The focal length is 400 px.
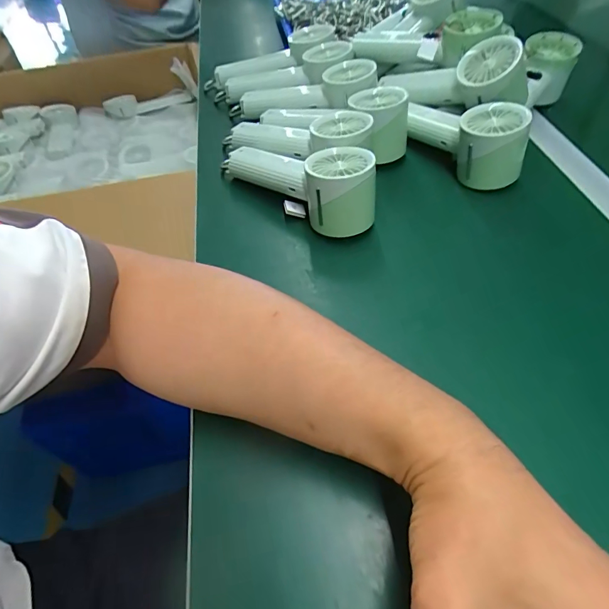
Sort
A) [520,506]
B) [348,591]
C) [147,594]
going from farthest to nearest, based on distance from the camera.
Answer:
[147,594] → [348,591] → [520,506]

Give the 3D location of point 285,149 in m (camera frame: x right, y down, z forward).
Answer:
(-0.020, -0.165, 0.424)

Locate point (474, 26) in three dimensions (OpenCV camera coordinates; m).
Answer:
(0.195, -0.318, 0.456)

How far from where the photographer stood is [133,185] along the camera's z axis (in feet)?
1.66

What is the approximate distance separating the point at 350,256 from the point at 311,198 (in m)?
0.06

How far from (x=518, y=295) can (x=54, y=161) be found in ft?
2.44

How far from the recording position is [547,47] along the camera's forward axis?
49.8 cm

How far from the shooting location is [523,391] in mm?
314

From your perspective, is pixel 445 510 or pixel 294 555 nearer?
pixel 445 510

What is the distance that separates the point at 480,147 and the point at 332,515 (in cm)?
34.5

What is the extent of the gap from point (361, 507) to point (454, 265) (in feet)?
0.76

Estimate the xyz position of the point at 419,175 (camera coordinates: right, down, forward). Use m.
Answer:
(0.127, -0.142, 0.439)

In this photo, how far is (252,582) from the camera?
8.81 inches

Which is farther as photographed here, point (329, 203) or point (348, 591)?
point (329, 203)

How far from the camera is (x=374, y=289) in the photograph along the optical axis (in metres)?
0.36

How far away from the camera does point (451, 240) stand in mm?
386

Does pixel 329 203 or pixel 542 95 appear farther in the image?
pixel 542 95

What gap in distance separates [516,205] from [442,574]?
1.137ft

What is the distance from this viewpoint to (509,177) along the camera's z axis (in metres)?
0.41

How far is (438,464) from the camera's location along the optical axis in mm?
180

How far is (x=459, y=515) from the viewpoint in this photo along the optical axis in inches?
6.45

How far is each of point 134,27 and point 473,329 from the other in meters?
1.01

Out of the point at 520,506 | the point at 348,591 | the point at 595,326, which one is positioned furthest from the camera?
the point at 595,326
